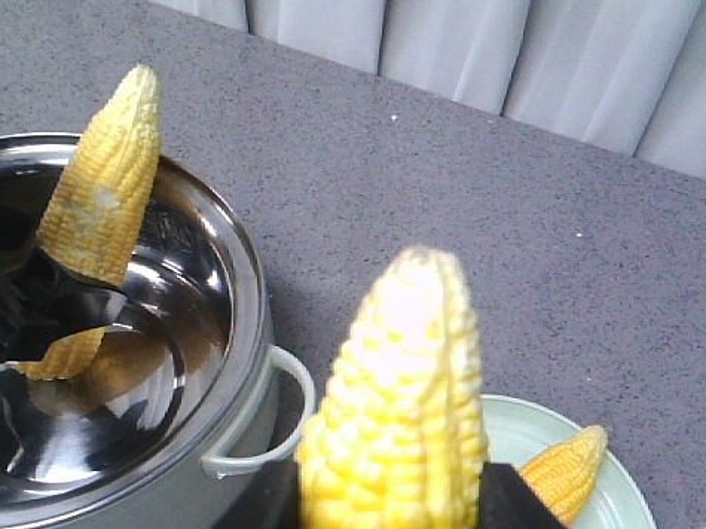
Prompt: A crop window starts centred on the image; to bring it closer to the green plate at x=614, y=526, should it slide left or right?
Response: right

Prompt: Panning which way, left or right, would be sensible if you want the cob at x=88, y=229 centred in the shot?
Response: left

